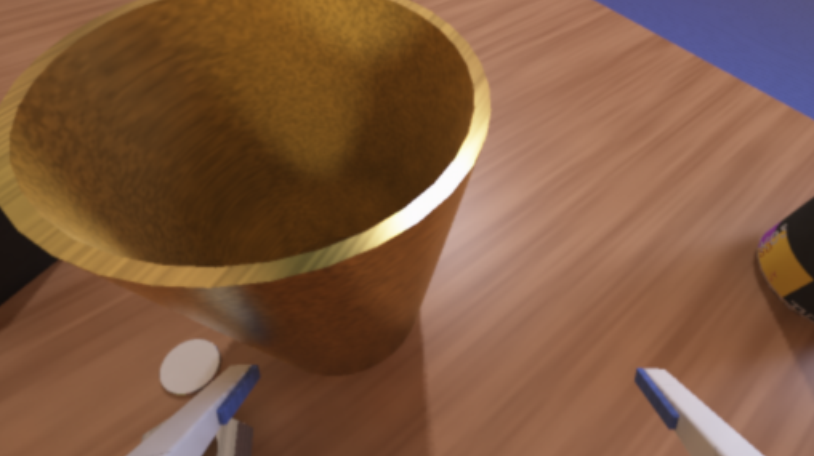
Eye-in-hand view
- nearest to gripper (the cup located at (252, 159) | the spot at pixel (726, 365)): The cup located at (252, 159)
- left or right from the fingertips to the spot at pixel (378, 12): Left
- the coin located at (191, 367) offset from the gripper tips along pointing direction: 27mm
